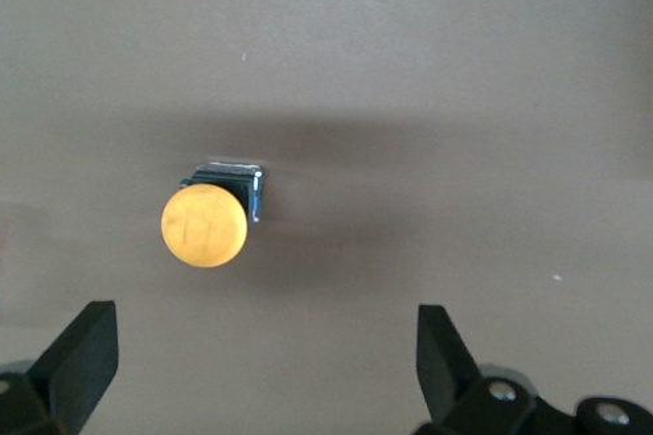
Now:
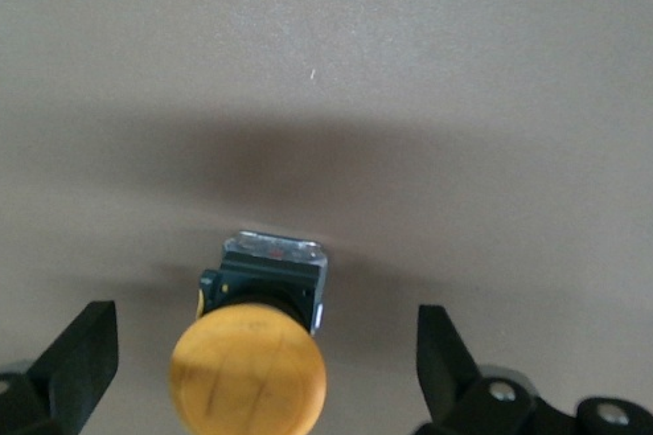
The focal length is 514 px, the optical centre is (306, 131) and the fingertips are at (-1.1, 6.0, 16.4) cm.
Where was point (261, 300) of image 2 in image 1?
[210, 185]
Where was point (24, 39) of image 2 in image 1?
[58, 51]
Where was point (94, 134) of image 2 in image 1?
[108, 108]
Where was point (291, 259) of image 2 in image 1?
[236, 172]
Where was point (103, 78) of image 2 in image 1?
[111, 72]
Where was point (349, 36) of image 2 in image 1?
[265, 29]
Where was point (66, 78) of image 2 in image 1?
[87, 74]
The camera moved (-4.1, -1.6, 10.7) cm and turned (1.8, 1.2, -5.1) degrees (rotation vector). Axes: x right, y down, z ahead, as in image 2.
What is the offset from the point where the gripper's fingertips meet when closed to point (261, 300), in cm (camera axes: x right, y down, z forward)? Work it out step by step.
Match in image 1: (210, 185)
Lens distortion: small
Corrected for the turn = (210, 185) rotated by (-1.8, -1.2, 5.1) degrees = (193, 192)
Parallax in y = 192 − 300 = -108 px
Pixels from centre = 192 − 131 = 61 px
Depth = (focal length × move down − pixels from centre × move ahead) ÷ parallax = (514 × (-1.6) − 61 × 10.7) ÷ (-108) = (-822.4 − 652.7) ÷ (-108) = -1475.1 ÷ (-108) = 13.7 cm
Right of the camera = (x − centre x) × depth ÷ focal length = (261 − 306) × 13.7 ÷ 514 = -1.2 cm
Down from the camera = (y − centre y) × depth ÷ focal length = (300 − 131) × 13.7 ÷ 514 = 4.5 cm
Offset = (right, down, depth) − fingertips = (-1.2, 4.5, 13.7) − (-1.1, 6.0, 16.4) = (-0.1, -1.5, -2.7) cm
If I closed now, would that point be between the fingertips? maybe
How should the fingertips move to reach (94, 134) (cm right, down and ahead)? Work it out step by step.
Match in image 1: (108, 108)
Lens distortion: small
Corrected for the turn = (108, 108) rotated by (-1.8, -1.2, 5.1) degrees = (98, 106)
Parallax in y = 106 − 134 = -28 px
Pixels from centre = 106 − 131 = -25 px
Depth = (focal length × move down − pixels from centre × move ahead) ÷ parallax = (514 × (-1.6) − (-25) × 10.7) ÷ (-28) = (-822.4 − (-267.5)) ÷ (-28) = -554.9 ÷ (-28) = 19.8 cm
Right of the camera = (x − centre x) × depth ÷ focal length = (94 − 306) × 19.8 ÷ 514 = -8.2 cm
Down from the camera = (y − centre y) × depth ÷ focal length = (134 − 131) × 19.8 ÷ 514 = 0.1 cm
Offset = (right, down, depth) − fingertips = (-8.2, 0.1, 19.8) − (-1.1, 6.0, 16.4) = (-7.1, -5.9, 3.4) cm
If I closed now, would that point be between the fingertips? no
